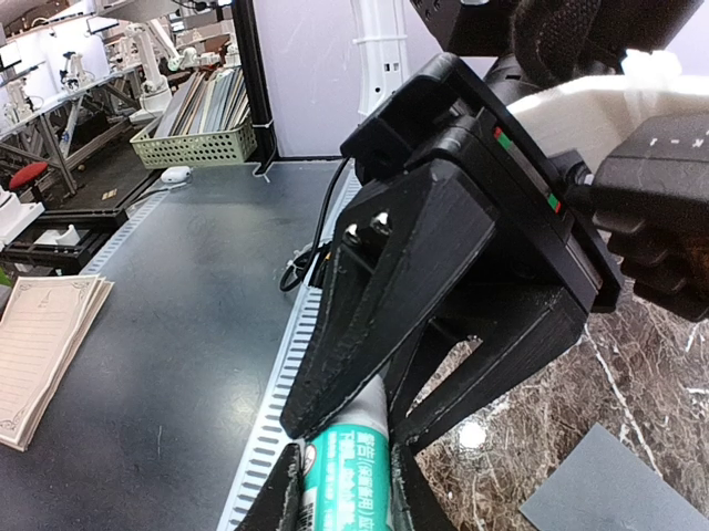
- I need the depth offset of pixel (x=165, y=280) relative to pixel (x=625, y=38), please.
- 37.7 centimeters.
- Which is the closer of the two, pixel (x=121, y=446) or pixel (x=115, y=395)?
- Pixel (x=121, y=446).
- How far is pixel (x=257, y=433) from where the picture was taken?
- 29.7 centimeters.
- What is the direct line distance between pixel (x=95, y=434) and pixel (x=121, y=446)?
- 3.7 centimeters.
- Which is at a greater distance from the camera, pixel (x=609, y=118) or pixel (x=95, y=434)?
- Pixel (x=95, y=434).
